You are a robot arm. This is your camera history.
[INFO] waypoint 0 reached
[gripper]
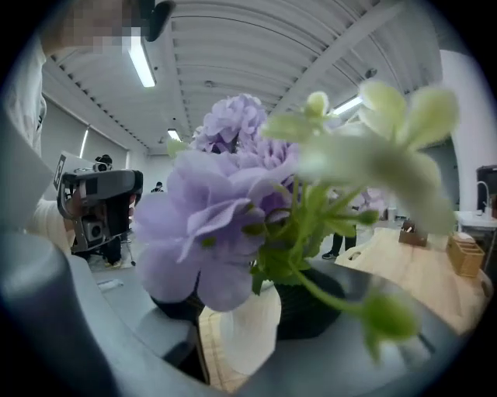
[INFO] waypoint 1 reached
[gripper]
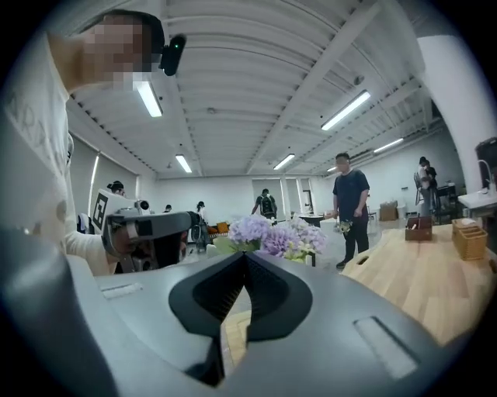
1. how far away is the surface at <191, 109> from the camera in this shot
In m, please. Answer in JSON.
{"estimate_m": 1.66}
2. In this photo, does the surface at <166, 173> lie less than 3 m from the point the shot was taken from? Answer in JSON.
{"estimate": false}
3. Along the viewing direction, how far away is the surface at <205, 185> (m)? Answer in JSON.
{"estimate_m": 4.49}
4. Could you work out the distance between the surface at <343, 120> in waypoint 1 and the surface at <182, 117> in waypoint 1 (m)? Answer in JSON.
{"estimate_m": 3.47}
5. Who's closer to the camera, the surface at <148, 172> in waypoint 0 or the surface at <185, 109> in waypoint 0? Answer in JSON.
{"estimate": "surface at <185, 109> in waypoint 0"}
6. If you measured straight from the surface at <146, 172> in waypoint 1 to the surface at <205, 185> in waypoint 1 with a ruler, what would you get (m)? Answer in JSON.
{"estimate_m": 2.23}
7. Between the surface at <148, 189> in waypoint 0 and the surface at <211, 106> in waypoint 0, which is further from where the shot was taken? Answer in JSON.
{"estimate": "surface at <148, 189> in waypoint 0"}
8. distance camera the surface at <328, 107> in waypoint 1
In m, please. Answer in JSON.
{"estimate_m": 1.72}
